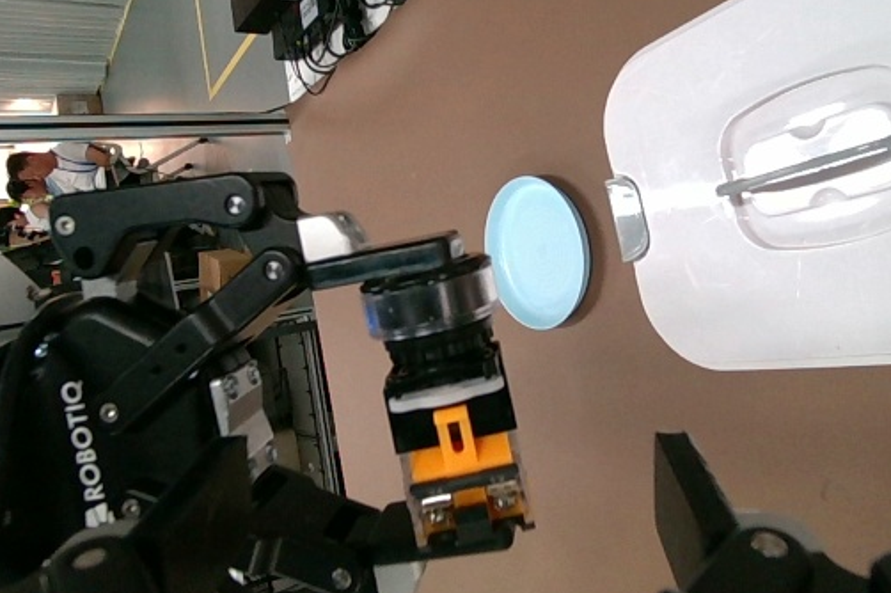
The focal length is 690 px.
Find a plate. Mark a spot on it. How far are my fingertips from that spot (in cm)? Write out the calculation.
Where the fingertips would meet: at (453, 447), depth ≈ 16.4 cm
Plate: at (535, 228), depth ≈ 82.5 cm
Ahead = object depth − fingertip depth = 82.5 − 16.4 = 66.1 cm
Right of the fingertips ≈ 5.5 cm
Down from the fingertips ≈ -2.2 cm
Distance = √(ahead² + right² + down²) = √(66.1² + 5.5² + (-2.2)²) = 66.4 cm
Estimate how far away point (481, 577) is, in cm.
99.5
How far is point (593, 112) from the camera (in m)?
0.752
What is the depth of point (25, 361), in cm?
17.3
